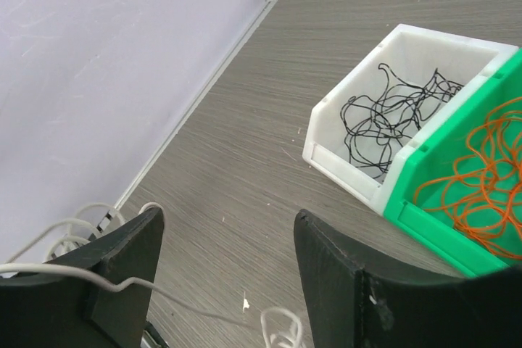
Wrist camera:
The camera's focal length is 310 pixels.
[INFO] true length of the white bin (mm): 185
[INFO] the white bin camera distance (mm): 342
